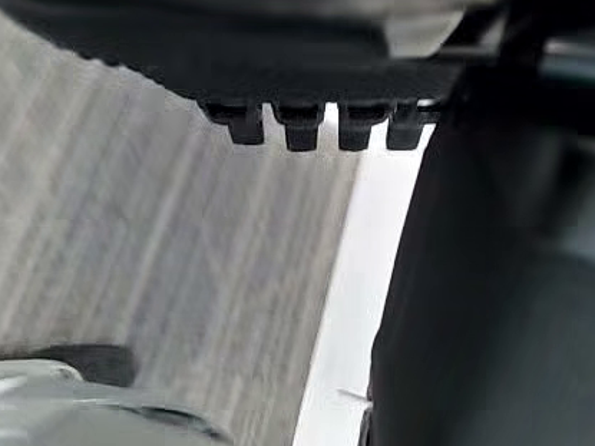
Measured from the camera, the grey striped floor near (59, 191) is 58 cm away.
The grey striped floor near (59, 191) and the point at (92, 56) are 57 cm apart.
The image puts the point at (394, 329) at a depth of 7 cm.
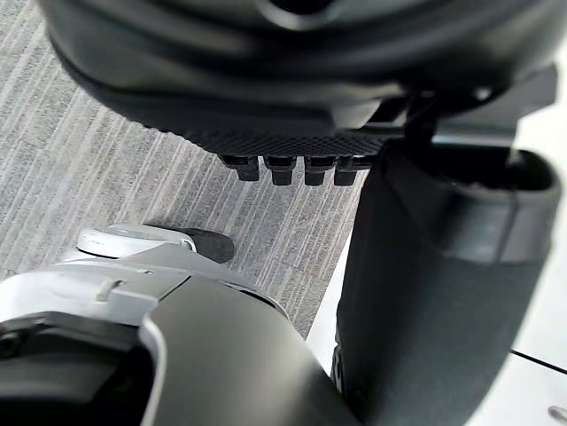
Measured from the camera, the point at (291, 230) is 63 cm away.
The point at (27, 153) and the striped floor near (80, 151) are 9 cm apart.
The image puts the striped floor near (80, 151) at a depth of 53 cm.
